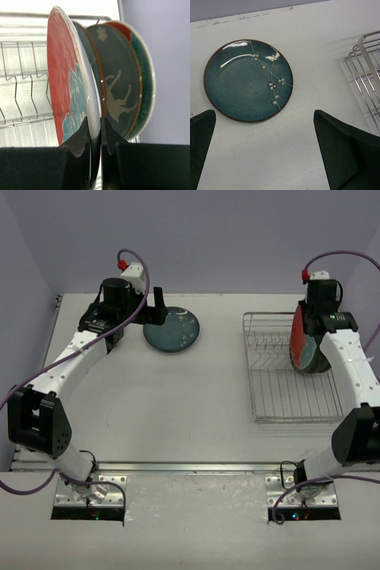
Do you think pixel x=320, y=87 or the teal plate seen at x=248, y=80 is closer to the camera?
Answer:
The nearer one is the teal plate seen at x=248, y=80.
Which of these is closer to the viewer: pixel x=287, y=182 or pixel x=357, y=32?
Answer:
Pixel x=287, y=182, it seems.
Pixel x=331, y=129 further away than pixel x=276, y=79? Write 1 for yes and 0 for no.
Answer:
0
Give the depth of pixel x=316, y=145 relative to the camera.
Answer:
Roughly 40.8 centimetres.
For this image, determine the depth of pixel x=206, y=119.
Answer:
It's roughly 12.6 centimetres from the lens.
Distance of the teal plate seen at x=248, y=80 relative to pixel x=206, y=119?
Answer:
Straight line: 27.1 centimetres.
